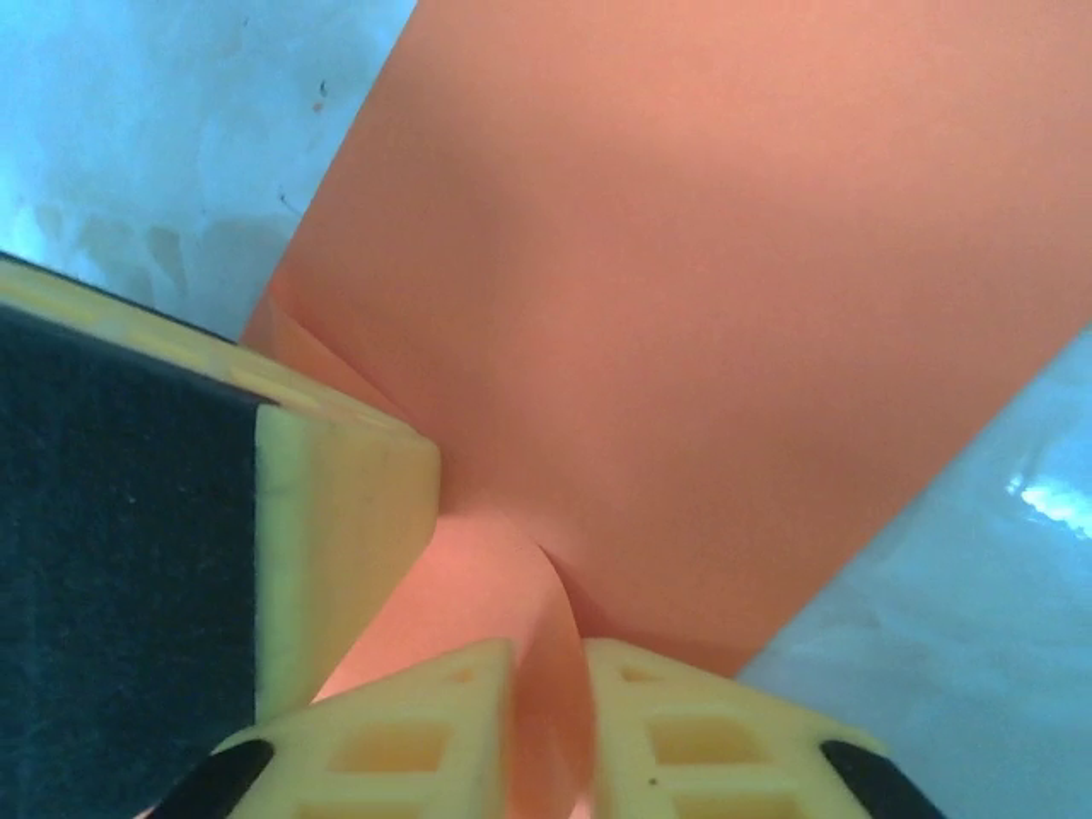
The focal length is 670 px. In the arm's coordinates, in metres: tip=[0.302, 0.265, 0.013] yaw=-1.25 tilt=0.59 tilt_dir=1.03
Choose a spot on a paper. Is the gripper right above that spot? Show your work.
Paper: pixel (717, 307)
Spot straight below the gripper: (551, 670)
Error right in the image ≈ 0.023 m
Error up in the image ≈ 0.049 m
Image right, in the arm's axes = (cos(yaw), sin(yaw)) = (cos(-1.25), sin(-1.25)) = (0.315, -0.949)
Image up, in the arm's axes = (-sin(yaw), cos(yaw)) = (0.949, 0.315)
Move = error right * image right + error up * image up = 0.023 * (0.315, -0.949) + 0.049 * (0.949, 0.315) = (0.054, -0.006) m
Target = tip + move = (0.302, 0.265) + (0.054, -0.006) = (0.356, 0.259) m
Length of the move = sqrt(0.054^2 + (-0.006)^2) = 0.054 m
Lined up (within 0.02 m)? 0.054 >= 0.02, so no
